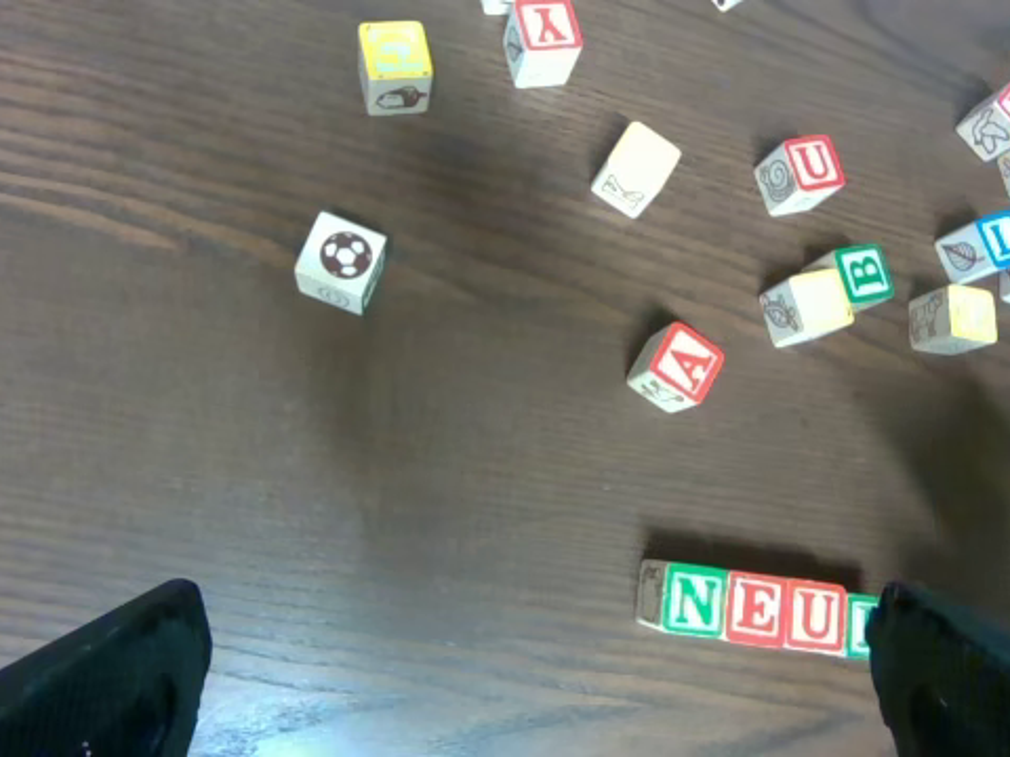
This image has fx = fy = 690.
right or left: where does the wooden cube at (628, 181) have to go to get to the J-marked block at (952, 314)?
right
Compared with 16mm, is the wooden cube at (628, 181) wider? (Y/N)
Y
Down or up in the picture: which way must the wooden cube at (628, 181) go to end up at the J-marked block at (952, 314)?
down
